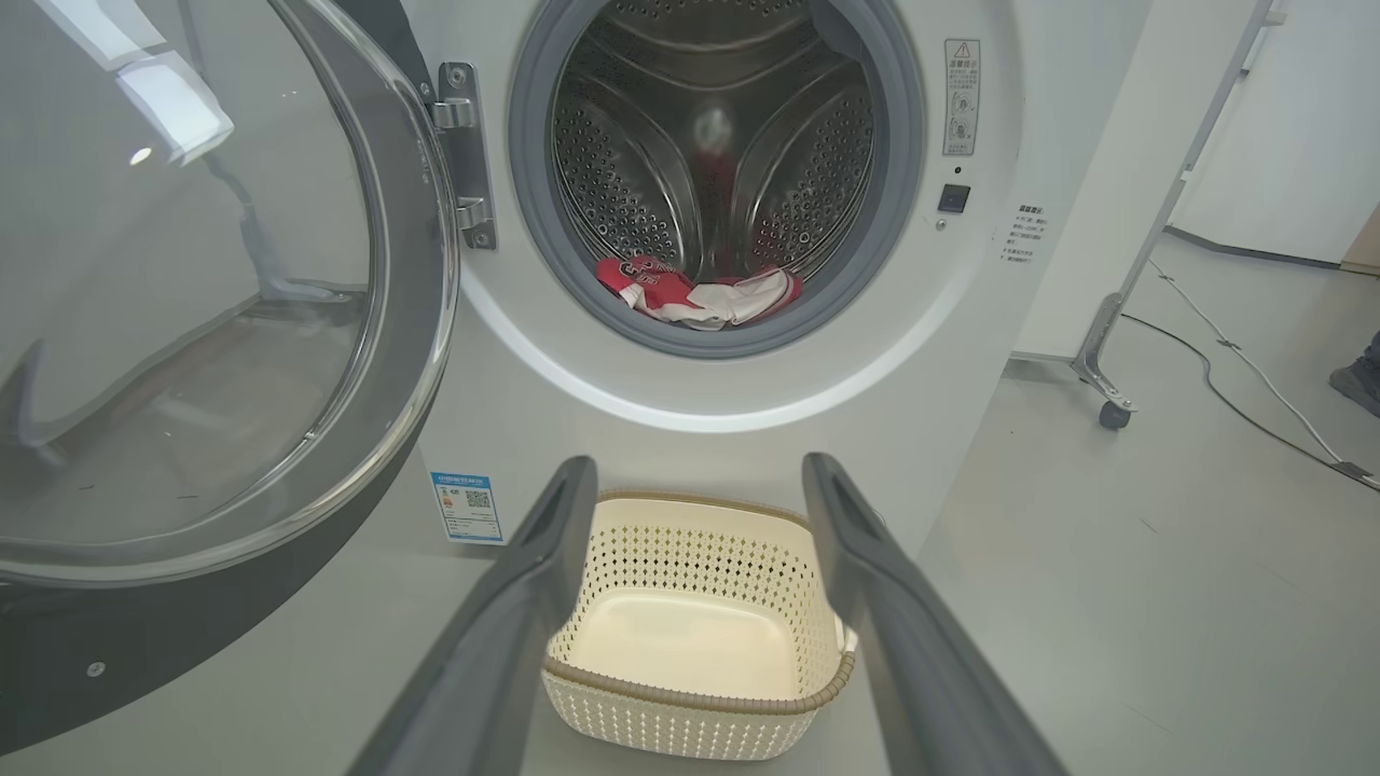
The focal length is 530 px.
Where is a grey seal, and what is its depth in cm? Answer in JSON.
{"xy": [745, 342], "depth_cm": 46.8}
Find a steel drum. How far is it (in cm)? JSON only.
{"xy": [713, 139], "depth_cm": 66.7}
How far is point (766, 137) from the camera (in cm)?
66.6
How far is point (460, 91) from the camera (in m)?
0.350
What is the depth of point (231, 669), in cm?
45.3
